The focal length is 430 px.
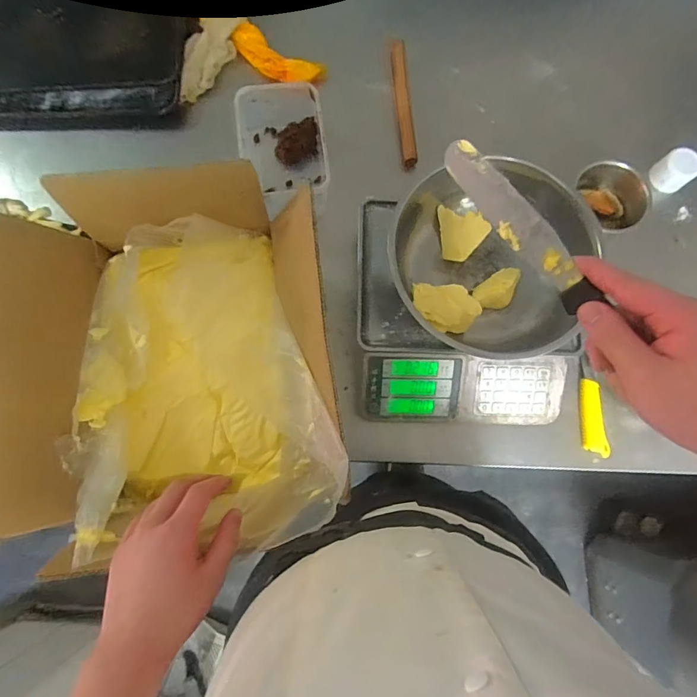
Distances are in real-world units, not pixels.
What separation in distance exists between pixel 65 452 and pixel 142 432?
0.303ft

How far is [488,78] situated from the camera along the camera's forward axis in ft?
2.69

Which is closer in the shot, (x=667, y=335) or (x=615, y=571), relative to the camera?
(x=667, y=335)

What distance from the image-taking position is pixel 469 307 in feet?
2.04

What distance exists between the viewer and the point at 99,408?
1.846ft

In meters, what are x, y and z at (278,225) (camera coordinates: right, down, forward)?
(-0.095, -0.168, 0.592)

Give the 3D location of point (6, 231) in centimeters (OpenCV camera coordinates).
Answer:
(-41.5, -14.2, 52.5)

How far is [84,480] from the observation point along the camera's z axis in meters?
0.53

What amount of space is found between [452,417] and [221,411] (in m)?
0.36

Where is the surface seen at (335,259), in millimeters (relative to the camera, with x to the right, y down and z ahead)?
(-24, -161, 785)

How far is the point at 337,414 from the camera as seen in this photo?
0.47m

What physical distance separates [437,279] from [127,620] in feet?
1.79

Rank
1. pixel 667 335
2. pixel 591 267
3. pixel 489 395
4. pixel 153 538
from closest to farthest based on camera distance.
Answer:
pixel 667 335 → pixel 591 267 → pixel 153 538 → pixel 489 395

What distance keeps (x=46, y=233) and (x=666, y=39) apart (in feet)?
4.46

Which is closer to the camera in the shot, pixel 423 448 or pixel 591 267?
pixel 591 267

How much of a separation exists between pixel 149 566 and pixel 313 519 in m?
0.15

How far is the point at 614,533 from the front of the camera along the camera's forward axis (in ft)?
4.72

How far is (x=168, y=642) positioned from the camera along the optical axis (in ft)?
1.16

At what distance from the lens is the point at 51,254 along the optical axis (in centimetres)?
57.3

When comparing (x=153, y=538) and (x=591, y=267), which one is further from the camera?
(x=153, y=538)

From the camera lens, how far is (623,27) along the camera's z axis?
1054 millimetres

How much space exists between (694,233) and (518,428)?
1.694 feet

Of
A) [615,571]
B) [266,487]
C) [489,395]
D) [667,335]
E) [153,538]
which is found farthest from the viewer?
[615,571]
